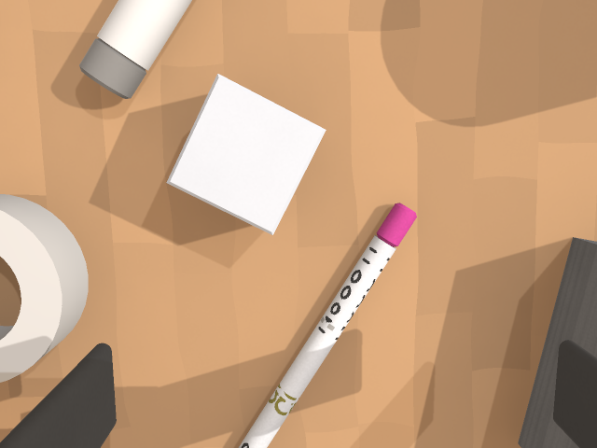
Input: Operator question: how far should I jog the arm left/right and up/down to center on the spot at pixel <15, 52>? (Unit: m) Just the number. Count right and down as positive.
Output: [-0.094, -0.085]
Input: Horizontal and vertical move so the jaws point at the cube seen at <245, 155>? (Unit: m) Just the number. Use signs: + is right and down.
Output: [-0.022, -0.055]
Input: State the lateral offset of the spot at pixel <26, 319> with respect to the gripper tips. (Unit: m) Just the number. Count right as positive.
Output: -0.087
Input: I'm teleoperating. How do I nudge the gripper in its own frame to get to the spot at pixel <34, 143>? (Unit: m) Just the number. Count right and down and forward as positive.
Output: [-0.090, -0.058, 0.041]
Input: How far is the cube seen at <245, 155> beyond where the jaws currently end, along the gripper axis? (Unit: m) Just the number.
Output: 0.012
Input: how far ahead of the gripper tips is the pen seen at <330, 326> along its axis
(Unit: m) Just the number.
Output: 0.034
